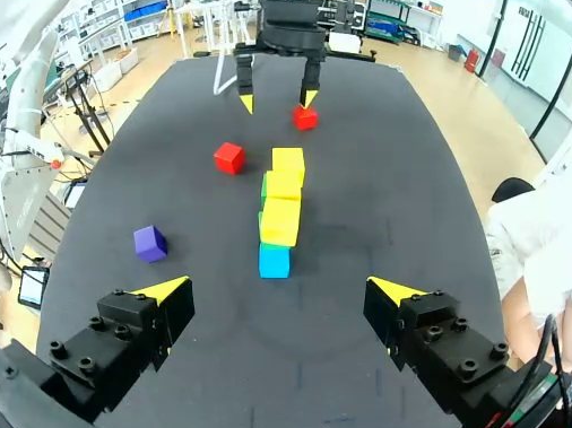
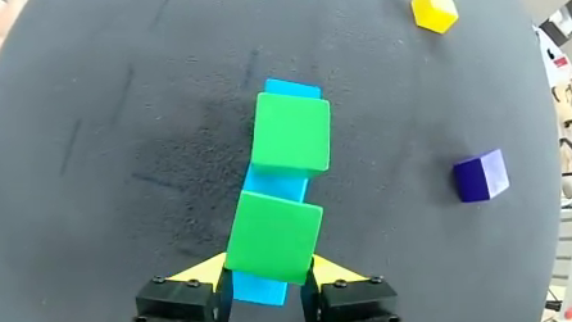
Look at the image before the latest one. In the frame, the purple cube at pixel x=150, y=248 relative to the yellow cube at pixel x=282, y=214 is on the left.
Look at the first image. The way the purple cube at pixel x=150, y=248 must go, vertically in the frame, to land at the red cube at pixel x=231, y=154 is up.
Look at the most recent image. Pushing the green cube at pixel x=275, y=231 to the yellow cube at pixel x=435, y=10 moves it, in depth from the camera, farther
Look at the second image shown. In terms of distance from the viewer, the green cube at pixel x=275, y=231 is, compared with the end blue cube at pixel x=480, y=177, closer.
